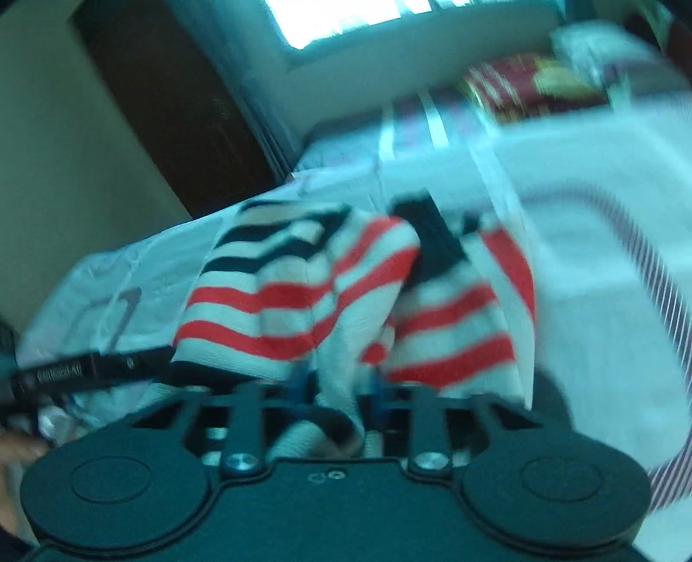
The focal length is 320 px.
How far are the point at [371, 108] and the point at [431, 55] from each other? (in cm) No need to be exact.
About 47cm
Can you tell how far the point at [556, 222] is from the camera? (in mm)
About 209mm
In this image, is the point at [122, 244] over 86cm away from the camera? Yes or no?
Yes
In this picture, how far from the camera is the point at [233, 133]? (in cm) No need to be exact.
About 175cm
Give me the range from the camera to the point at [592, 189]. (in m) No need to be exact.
About 0.21m
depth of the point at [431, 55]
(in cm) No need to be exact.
About 132cm
